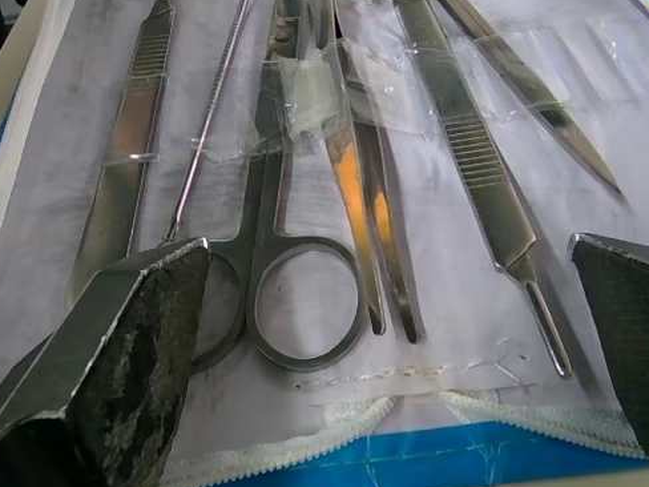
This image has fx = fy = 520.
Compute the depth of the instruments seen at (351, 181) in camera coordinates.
Approximately 0.112 m
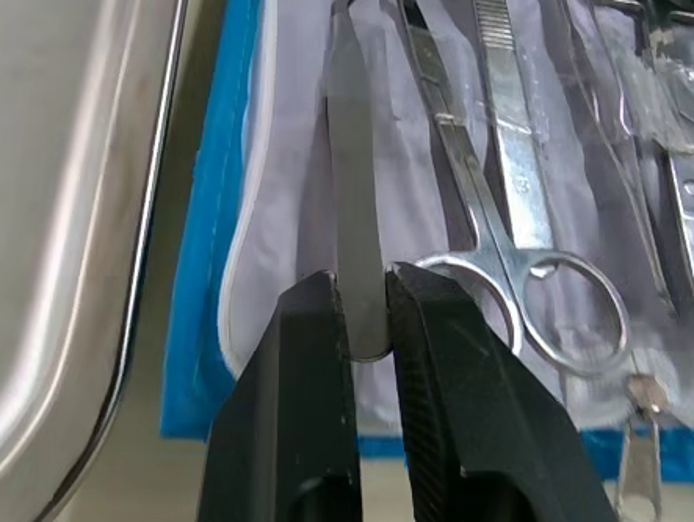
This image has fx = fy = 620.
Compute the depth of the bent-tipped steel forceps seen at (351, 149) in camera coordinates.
Approximately 0.129 m
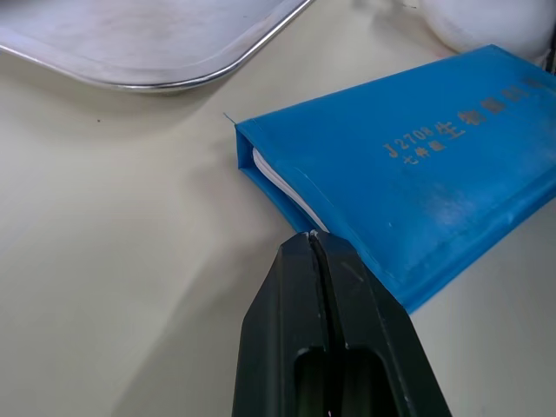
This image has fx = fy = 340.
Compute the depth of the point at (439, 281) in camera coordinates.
Approximately 0.099 m
